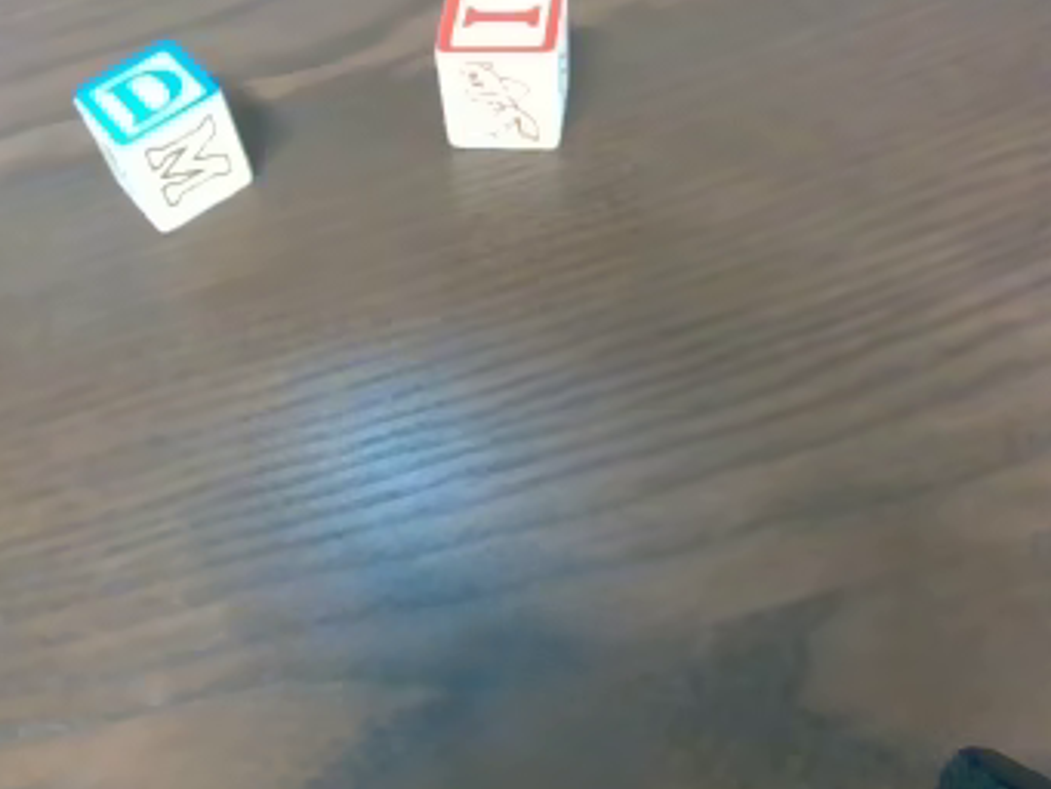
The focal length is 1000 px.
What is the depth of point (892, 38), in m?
0.266
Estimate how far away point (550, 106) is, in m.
0.248
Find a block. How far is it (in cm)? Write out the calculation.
Location: (149, 103)
Edge pixels: (126, 59), (208, 207)
Size in pixels = sqrt((208 - 126)^2 + (207 - 59)^2) = 169 px
Physical size: about 4.2 cm
Distance from the camera = focal length * physical size / size in pixels = 1000 * 4.2 / 169 = 24.9 cm
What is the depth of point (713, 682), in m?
0.188
